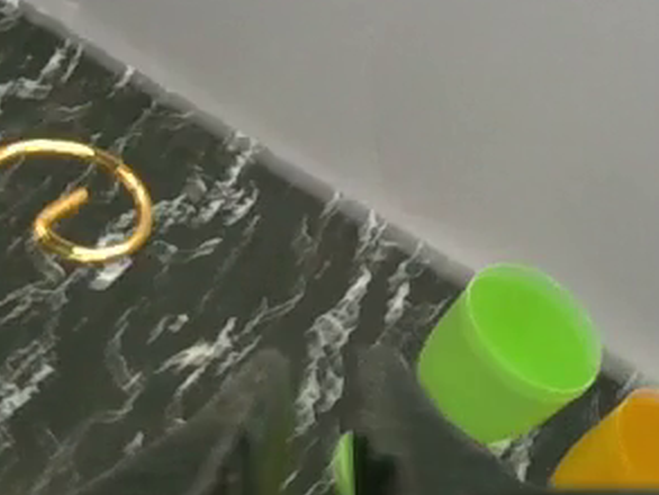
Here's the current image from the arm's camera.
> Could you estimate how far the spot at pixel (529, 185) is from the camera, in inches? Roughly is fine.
28 in
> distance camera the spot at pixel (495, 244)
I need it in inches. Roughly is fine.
29 in
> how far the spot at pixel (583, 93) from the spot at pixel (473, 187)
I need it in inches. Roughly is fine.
5 in
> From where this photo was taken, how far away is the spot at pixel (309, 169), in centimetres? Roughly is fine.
71 cm
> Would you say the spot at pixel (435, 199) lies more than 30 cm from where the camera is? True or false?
True
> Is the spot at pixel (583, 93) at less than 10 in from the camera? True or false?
False
